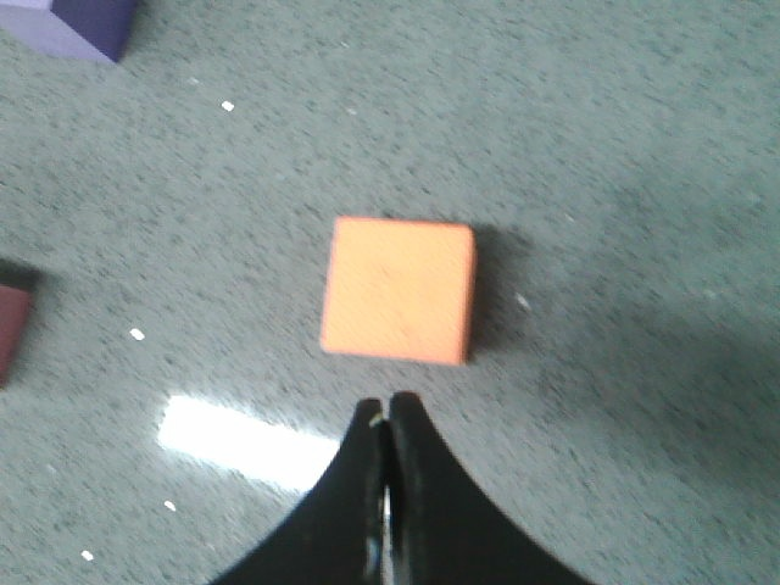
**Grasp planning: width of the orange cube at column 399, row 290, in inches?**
2.5 inches

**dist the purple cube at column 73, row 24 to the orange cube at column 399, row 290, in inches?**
9.4 inches

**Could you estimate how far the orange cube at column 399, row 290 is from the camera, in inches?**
10.0 inches

